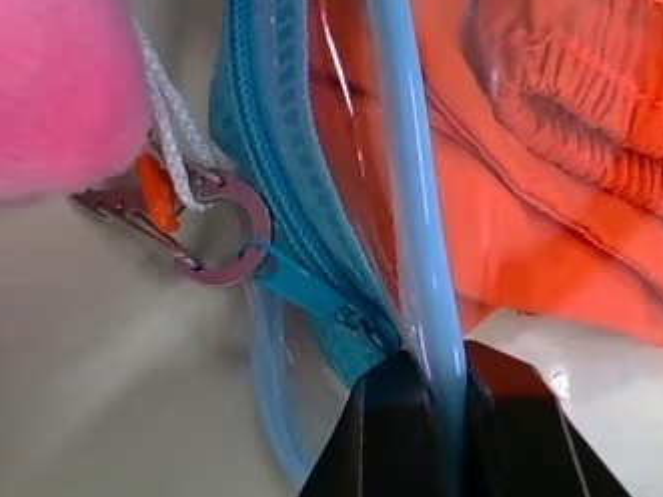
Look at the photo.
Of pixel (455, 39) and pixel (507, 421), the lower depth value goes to pixel (507, 421).
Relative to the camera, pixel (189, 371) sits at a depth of 12.6 cm.
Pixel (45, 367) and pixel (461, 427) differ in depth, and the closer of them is pixel (461, 427).
